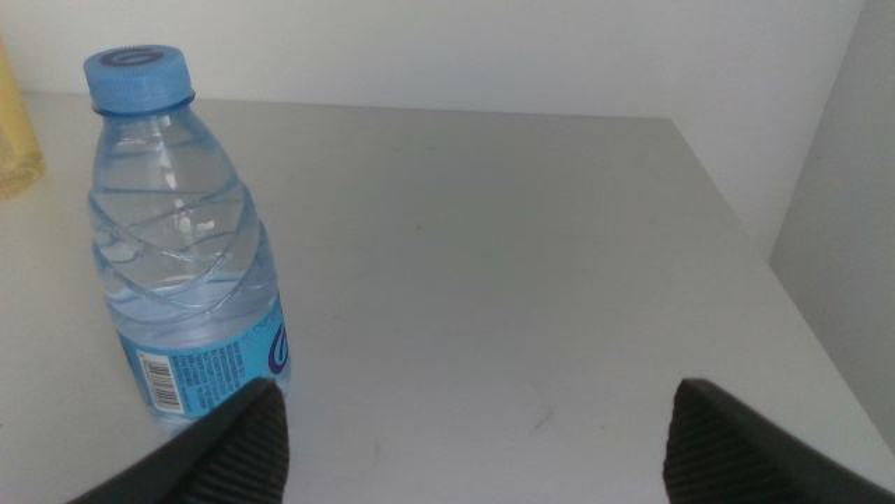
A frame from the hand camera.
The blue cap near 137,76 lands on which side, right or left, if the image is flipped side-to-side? right
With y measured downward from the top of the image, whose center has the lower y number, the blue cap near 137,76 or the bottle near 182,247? the blue cap
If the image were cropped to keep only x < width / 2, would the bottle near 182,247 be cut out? no
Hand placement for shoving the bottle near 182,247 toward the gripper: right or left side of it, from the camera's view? left
